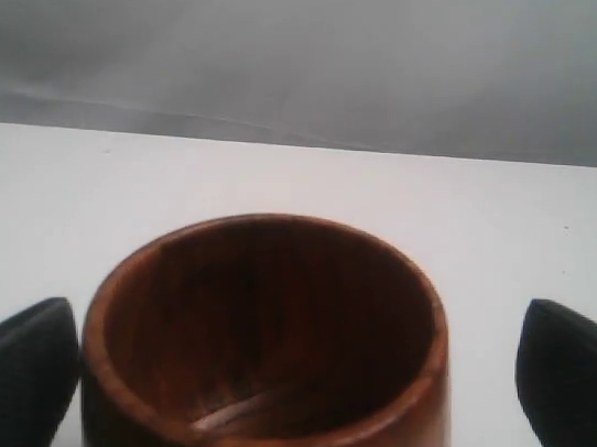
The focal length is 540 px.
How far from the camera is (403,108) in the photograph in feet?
1.568

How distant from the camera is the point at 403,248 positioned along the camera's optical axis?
270mm

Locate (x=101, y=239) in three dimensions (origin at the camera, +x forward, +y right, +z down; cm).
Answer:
(26.7, -9.7, 0.8)

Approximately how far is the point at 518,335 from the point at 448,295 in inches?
1.26

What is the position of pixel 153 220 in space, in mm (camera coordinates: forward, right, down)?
(285, -76, -1)

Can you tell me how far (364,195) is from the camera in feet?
1.049

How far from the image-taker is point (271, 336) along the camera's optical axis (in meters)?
0.142

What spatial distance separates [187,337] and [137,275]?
0.028m

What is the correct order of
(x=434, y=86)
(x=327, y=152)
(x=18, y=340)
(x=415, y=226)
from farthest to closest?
(x=434, y=86) → (x=327, y=152) → (x=415, y=226) → (x=18, y=340)

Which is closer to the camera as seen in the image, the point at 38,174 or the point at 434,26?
the point at 38,174

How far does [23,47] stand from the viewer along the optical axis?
1.623 ft

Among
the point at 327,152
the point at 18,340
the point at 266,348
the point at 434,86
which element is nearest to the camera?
the point at 18,340

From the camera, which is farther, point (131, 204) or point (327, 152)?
point (327, 152)

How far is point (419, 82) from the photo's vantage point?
1.524 feet

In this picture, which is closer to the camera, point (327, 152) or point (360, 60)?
point (327, 152)

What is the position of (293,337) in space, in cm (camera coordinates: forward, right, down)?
(14.2, -0.1, 3.0)

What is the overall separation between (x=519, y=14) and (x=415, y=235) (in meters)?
0.249

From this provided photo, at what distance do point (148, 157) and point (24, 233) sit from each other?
10.8 cm

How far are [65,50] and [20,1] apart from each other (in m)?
0.052

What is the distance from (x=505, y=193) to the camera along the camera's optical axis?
32.8cm

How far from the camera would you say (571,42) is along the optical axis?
432 millimetres

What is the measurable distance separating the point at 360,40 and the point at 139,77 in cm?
20.7

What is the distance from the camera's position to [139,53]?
492 mm
